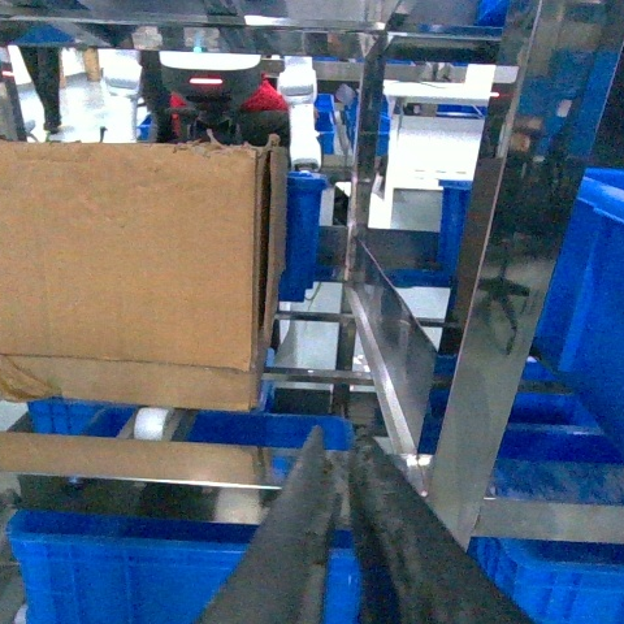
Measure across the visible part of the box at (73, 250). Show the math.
Physical span ≈ 19.1 cm
Edge pixels: (69, 396), (77, 143)
Span in pixels = √((77 - 69)² + (396 - 143)²) = 253 px
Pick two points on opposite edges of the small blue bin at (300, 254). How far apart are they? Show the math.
Physical span ≈ 18.3 cm
Edge pixels: (297, 300), (308, 172)
Span in pixels = √((308 - 297)² + (300 - 172)²) = 128 px
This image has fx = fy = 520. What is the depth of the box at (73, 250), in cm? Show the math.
Depth = focal length · physical span / span in pixels = 520 · 19.1 / 253 = 39.3 cm
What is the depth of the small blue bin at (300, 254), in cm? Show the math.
Depth = focal length · physical span / span in pixels = 520 · 18.3 / 128 = 74.3 cm
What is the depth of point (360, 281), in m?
0.933
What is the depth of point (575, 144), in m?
0.229
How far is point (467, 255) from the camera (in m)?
0.272
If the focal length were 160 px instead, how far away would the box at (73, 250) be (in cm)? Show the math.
Depth = focal length · physical span / span in pixels = 160 · 19.1 / 253 = 12.1 cm
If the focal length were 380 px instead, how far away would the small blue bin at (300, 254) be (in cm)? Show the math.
Depth = focal length · physical span / span in pixels = 380 · 18.3 / 128 = 54.3 cm
